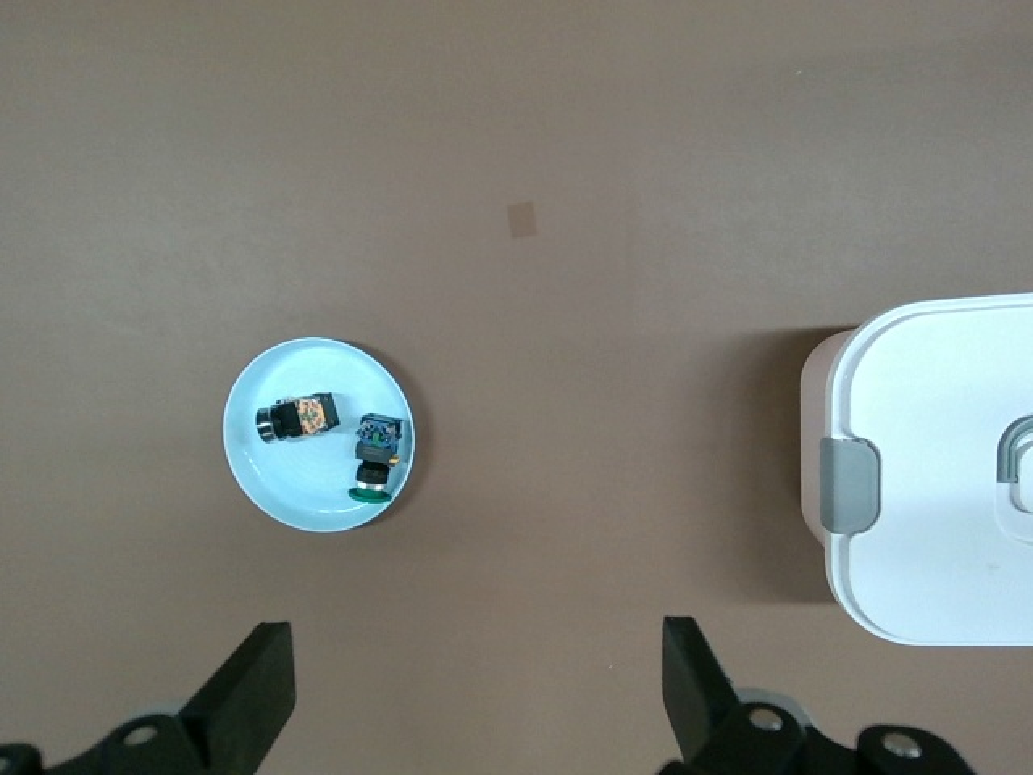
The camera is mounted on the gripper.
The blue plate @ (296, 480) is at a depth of 61.0 cm.
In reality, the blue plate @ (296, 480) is 18.4 cm wide.
